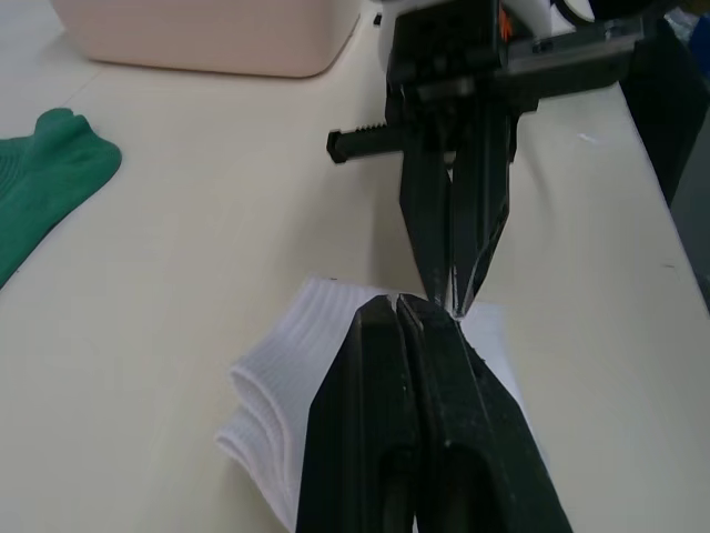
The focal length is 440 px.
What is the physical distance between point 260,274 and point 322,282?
1.22 inches

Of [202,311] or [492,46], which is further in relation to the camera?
[202,311]

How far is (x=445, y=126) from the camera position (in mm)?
141

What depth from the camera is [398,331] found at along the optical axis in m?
0.07

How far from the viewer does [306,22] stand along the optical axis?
288 millimetres

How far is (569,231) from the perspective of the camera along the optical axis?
21.1 cm

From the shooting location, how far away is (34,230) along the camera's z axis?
0.742 ft

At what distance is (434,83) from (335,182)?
11.0cm

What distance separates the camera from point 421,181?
0.450 ft

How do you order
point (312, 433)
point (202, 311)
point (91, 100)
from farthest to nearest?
1. point (91, 100)
2. point (202, 311)
3. point (312, 433)

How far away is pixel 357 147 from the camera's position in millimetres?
171

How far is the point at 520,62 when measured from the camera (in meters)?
0.14

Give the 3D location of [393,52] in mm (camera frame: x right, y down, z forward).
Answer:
(13, -70, 146)

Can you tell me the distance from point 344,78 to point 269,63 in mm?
54

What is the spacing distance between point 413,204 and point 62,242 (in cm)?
18.5

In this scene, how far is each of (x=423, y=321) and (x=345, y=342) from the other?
1.4 centimetres

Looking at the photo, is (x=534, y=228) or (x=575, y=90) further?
(x=534, y=228)

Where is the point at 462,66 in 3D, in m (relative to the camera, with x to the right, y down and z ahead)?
(0.034, -0.061, 0.135)

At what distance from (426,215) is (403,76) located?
45 millimetres

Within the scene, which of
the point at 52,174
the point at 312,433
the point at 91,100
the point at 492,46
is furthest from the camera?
the point at 91,100

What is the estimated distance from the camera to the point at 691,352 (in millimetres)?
167

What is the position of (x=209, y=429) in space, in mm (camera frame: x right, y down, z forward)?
(-49, 56, 151)

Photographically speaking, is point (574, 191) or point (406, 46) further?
point (574, 191)
